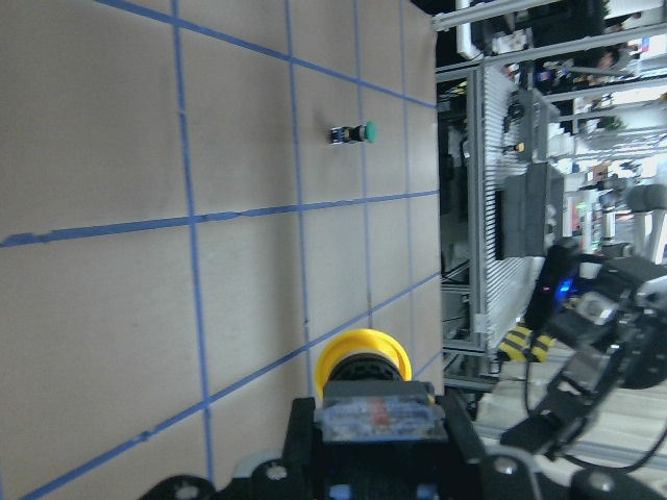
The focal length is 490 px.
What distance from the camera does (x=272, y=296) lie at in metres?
0.626

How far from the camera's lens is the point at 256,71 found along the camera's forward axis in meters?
0.607

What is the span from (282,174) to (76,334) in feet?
1.035

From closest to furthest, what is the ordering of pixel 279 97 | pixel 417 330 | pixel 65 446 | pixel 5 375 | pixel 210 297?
pixel 5 375 → pixel 65 446 → pixel 210 297 → pixel 279 97 → pixel 417 330

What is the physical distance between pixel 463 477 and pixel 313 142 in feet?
2.044

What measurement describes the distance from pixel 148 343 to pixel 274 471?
0.426 metres

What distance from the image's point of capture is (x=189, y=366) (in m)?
0.526

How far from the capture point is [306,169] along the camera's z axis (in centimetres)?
68.3

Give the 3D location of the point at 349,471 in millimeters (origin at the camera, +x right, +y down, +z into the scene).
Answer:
(2, 57, 124)

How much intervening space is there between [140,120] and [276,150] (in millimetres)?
190

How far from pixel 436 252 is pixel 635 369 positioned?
62.8cm

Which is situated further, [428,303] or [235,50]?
[428,303]

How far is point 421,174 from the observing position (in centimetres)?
96.0

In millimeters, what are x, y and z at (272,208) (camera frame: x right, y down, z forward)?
(-89, -52, 628)

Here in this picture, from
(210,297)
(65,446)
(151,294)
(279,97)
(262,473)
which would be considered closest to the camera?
(262,473)

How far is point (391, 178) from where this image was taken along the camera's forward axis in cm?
87.1

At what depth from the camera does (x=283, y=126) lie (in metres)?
0.646

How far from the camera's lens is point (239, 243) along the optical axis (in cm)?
58.3

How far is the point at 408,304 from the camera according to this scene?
3.010 ft

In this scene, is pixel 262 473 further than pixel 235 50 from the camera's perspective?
No

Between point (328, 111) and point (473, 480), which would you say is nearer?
point (473, 480)

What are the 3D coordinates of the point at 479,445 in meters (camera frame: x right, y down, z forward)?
(0.033, 0.047, 0.117)

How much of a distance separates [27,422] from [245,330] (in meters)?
0.241
